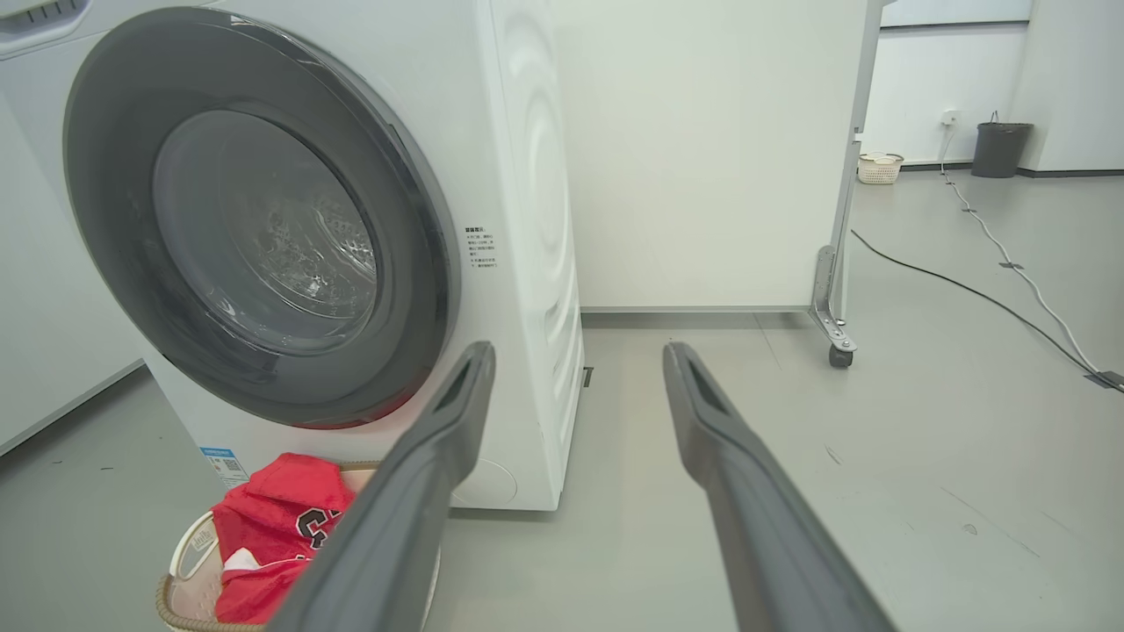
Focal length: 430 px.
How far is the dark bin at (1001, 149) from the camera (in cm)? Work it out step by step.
Actual size ≈ 28.3 cm
Edge pixels: (997, 177), (1005, 123)
Size in pixels = √((1005 - 997)² + (177 - 123)²) = 55 px
Distance = focal length · actual size / size in pixels = 430 · 28.3 / 55 = 221.3 cm
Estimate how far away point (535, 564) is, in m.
0.628
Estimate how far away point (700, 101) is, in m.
0.890
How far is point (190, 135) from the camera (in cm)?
47.0
